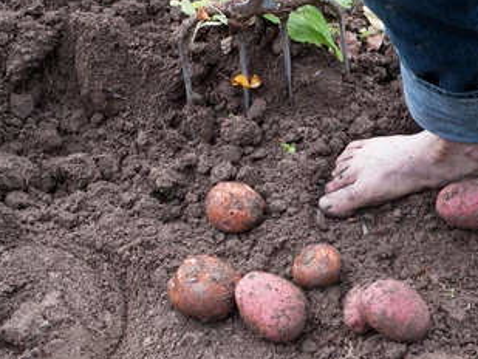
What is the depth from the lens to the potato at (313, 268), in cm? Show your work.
Edges: (292, 266), (341, 266)
True size across the line of sight ≈ 11.8 cm
Size in the image = 341 − 292 = 49 px
Focal length ≈ 860 px
Distance = focal length × true size ÷ size in the image = 860 × 11.8 ÷ 49 = 207.1 cm
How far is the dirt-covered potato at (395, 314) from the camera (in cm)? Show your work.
Edges: (360, 311), (430, 311)
True size across the line of sight ≈ 15.6 cm
Size in the image = 430 − 360 = 70 px
Distance = focal length × true size ÷ size in the image = 860 × 15.6 ÷ 70 = 191.7 cm
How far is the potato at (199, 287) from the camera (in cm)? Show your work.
Edges: (167, 284), (236, 284)
True size across the line of sight ≈ 16.0 cm
Size in the image = 236 − 167 = 69 px
Distance = focal length × true size ÷ size in the image = 860 × 16.0 ÷ 69 = 199.4 cm
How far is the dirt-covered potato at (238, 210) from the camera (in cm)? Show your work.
Edges: (205, 207), (264, 207)
True size across the line of sight ≈ 15.2 cm
Size in the image = 264 − 205 = 59 px
Distance = focal length × true size ÷ size in the image = 860 × 15.2 ÷ 59 = 221.6 cm
